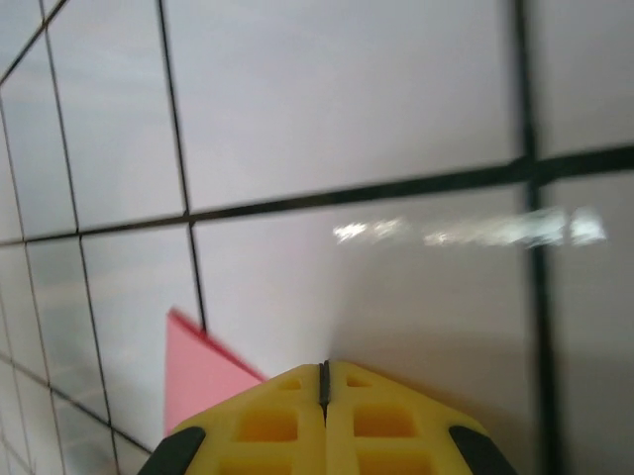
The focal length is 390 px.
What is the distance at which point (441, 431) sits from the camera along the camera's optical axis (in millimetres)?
62

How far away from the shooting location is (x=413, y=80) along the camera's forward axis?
7.3 cm

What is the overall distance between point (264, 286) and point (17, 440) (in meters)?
0.400

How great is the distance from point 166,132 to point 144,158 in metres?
0.019

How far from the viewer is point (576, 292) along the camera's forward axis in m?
0.061

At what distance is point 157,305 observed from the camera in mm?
149

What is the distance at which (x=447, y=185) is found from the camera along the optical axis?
71 mm

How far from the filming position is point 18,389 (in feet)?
1.078

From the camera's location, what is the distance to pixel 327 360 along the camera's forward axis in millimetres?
92

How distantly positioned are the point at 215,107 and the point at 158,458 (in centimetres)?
8.9

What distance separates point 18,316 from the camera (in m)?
0.294

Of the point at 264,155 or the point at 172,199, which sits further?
the point at 172,199

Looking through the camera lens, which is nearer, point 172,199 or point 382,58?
point 382,58

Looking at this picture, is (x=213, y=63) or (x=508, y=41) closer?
(x=508, y=41)

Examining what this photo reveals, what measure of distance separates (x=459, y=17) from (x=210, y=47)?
0.071 m

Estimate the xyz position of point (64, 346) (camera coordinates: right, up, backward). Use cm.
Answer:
(-15.0, -6.3, -23.0)

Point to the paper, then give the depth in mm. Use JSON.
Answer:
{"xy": [203, 380], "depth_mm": 135}

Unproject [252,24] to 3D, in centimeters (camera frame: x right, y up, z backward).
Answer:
(-1.6, 5.5, -9.7)
